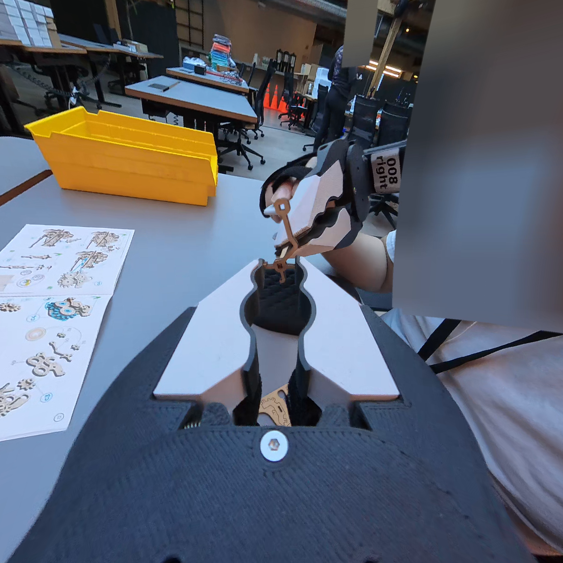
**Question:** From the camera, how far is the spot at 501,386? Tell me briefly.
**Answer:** Approximately 236 millimeters.

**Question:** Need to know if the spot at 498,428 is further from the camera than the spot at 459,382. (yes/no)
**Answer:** No

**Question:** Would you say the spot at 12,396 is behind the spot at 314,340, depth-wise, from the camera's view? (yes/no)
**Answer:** Yes

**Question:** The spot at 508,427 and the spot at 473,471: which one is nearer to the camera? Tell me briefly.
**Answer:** The spot at 473,471 is the nearer one.

